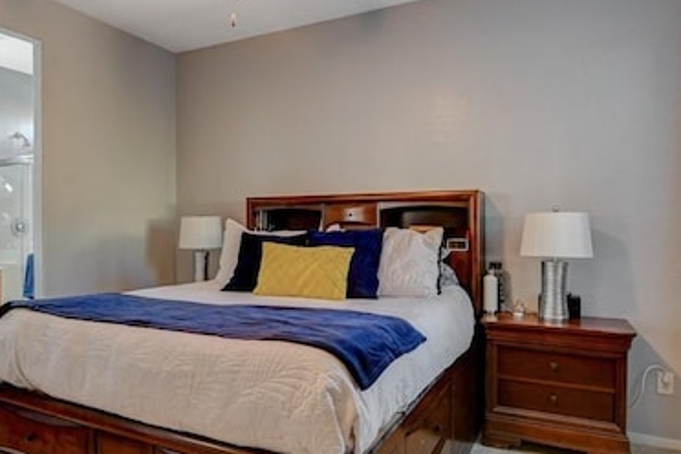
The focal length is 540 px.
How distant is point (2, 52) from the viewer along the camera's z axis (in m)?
4.23

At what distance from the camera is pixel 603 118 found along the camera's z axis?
343 centimetres

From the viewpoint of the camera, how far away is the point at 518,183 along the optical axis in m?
3.60

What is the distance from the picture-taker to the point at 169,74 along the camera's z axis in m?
4.56

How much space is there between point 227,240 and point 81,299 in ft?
4.21

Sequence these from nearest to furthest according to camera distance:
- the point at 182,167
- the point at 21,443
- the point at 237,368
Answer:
the point at 237,368 < the point at 21,443 < the point at 182,167

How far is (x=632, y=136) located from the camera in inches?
133

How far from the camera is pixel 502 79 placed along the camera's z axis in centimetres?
363

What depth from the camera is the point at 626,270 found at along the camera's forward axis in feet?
11.1

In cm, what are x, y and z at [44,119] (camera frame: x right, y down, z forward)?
(-197, -72, 331)

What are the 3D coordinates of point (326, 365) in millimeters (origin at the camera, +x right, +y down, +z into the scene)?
(-47, 385, 1509)

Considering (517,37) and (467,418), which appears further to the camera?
(517,37)

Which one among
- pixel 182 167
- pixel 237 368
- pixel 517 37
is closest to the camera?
pixel 237 368

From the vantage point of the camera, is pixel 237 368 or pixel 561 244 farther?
pixel 561 244

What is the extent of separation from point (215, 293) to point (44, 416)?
124cm

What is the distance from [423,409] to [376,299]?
85 cm

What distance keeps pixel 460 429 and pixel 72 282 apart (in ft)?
8.65

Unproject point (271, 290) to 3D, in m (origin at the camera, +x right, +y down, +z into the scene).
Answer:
(-0.40, 0.35, 2.97)

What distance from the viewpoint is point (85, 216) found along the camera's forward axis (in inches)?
143

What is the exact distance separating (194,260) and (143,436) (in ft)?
9.47

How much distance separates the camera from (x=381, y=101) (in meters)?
3.92

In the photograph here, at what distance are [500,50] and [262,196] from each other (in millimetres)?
1971
